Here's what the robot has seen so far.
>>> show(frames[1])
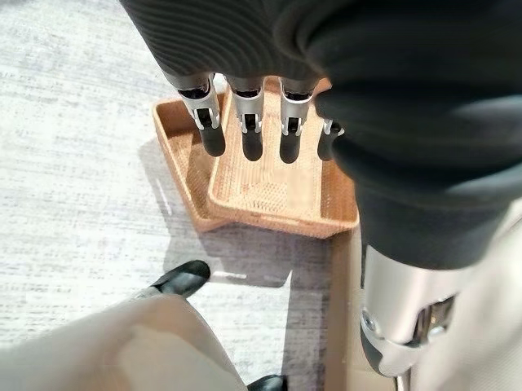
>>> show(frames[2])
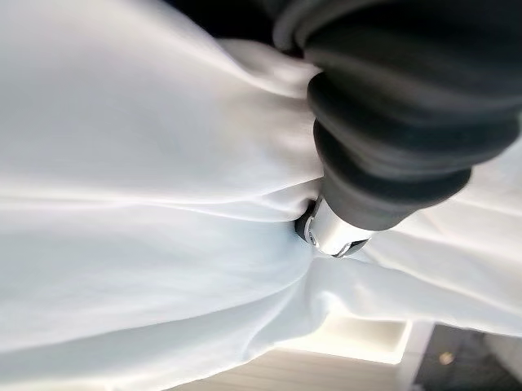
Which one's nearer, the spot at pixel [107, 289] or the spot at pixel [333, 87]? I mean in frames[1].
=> the spot at pixel [333, 87]
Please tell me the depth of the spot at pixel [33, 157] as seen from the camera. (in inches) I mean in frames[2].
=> 3.7 inches
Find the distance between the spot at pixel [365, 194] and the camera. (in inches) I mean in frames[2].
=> 3.3 inches
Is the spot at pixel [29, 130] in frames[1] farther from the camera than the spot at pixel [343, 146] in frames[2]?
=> yes
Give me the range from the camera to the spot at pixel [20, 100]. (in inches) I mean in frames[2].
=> 3.3 inches
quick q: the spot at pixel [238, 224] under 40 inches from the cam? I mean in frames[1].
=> yes
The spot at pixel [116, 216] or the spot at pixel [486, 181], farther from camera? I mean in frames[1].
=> the spot at pixel [116, 216]
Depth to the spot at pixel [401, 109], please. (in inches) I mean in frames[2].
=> 2.3 inches
